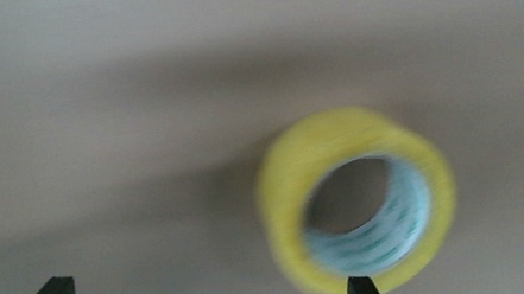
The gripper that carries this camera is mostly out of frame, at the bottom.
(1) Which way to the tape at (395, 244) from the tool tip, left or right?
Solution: right
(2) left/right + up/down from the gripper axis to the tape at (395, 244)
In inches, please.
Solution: 4.1 inches to the right, then 1.2 inches down
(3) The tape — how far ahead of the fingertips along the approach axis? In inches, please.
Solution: 4.6 inches
